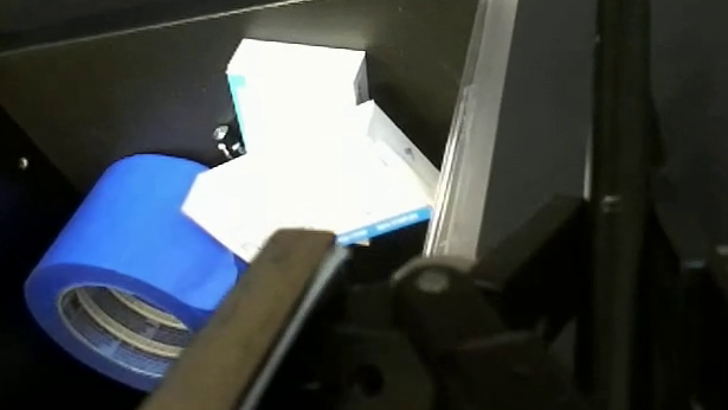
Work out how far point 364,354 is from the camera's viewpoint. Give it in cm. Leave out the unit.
10.7

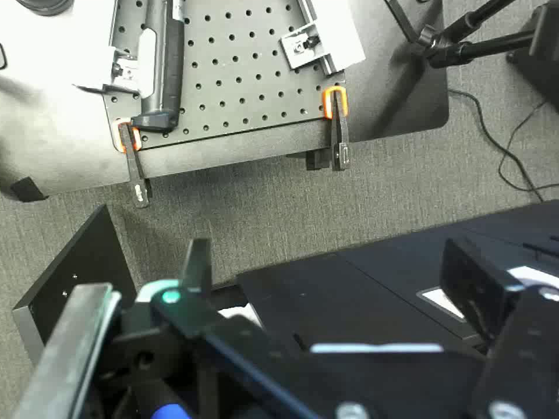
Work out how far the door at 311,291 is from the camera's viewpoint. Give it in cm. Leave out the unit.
114.0

